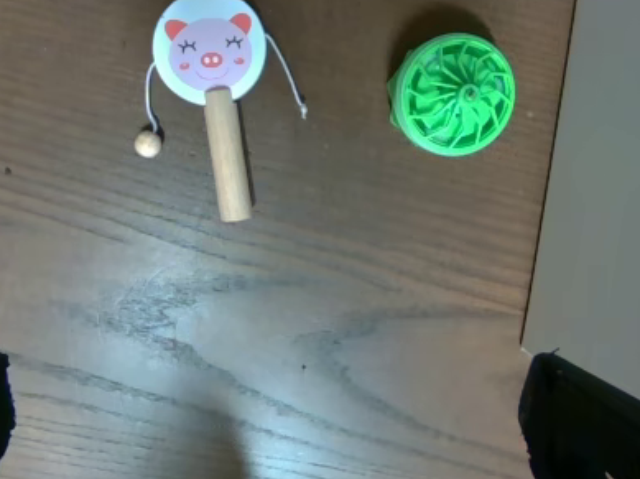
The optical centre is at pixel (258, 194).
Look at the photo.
Prompt: How far is the pig-faced rattle drum from the fingertips along the camera's axes (x right, y down, z forward)? Express x, y, z in millimeters as the signed offset from the fingertips to it.
Response: [-21, -101, 138]

Prompt: What are the components, in millimeters, of the vector that starts at the fingertips and ends at the wooden handle? Use camera axes x right, y down, z forward.
Response: [-16, -71, 139]

